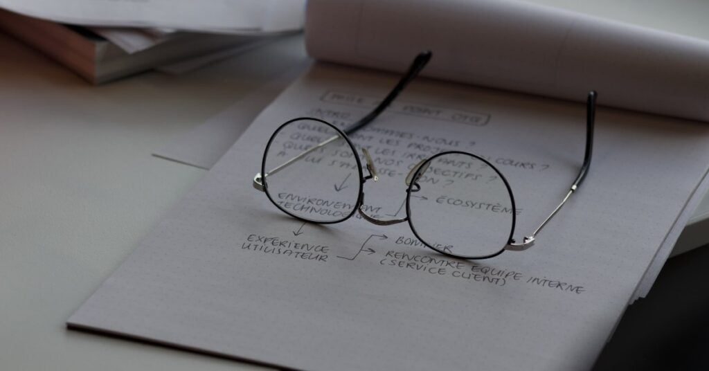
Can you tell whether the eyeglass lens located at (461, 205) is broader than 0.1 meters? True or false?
False.
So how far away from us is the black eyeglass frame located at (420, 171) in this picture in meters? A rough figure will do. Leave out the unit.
0.60
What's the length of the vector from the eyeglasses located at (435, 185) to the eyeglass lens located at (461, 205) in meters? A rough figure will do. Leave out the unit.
0.02
